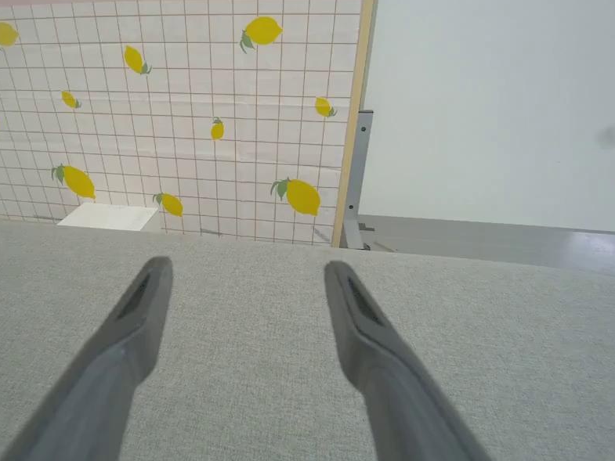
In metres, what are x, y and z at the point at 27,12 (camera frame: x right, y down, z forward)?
(-0.601, -0.479, 0.729)

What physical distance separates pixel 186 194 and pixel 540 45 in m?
0.86

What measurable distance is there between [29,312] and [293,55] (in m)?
0.69

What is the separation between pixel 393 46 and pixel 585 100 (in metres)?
0.45

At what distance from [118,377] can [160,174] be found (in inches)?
36.39

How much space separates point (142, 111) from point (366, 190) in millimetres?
619

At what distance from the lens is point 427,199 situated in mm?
1117

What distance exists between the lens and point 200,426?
0.734 feet

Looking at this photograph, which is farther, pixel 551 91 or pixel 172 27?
pixel 551 91

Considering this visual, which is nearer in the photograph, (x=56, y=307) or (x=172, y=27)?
(x=56, y=307)

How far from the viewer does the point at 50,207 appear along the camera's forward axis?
3.173 feet

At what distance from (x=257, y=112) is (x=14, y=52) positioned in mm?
580

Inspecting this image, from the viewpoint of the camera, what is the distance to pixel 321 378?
26.8 cm

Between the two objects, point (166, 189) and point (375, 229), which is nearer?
point (166, 189)

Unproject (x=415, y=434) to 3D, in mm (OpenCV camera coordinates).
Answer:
(17, 32, 65)

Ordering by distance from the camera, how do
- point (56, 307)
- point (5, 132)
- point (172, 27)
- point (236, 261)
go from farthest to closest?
point (5, 132) → point (172, 27) → point (236, 261) → point (56, 307)

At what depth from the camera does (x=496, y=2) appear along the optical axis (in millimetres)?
887

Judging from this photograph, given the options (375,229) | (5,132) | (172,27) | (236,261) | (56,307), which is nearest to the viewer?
(56,307)

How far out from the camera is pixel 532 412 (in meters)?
0.27

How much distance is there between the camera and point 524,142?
1.04 metres

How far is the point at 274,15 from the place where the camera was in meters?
0.75

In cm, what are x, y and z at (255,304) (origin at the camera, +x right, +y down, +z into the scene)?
(-4.6, 6.4, 33.1)

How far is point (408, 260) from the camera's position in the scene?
0.44 meters
